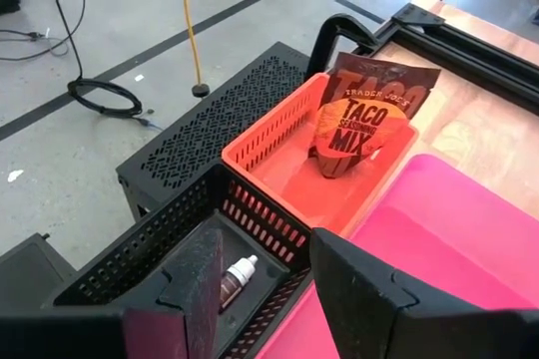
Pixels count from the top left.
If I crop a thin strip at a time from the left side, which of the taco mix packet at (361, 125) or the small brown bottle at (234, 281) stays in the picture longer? the taco mix packet
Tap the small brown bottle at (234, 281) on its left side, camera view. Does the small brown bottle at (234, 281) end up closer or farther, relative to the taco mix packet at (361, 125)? closer
